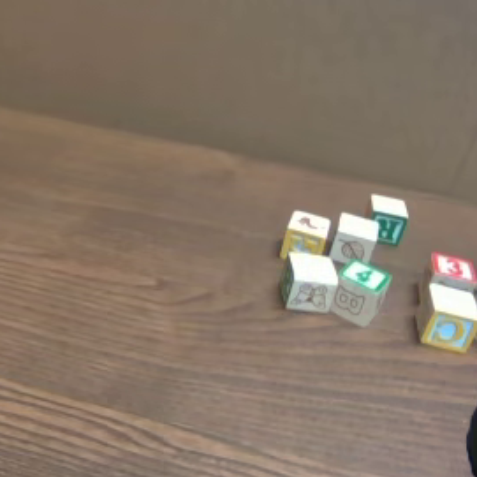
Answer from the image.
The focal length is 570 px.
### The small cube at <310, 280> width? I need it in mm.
Roughly 36 millimetres

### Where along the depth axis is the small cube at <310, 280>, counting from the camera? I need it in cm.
Roughly 38.6 centimetres

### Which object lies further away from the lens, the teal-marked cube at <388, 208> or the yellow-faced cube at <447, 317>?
The teal-marked cube

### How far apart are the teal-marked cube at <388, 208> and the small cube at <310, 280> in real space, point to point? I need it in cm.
Roughly 14.6 centimetres

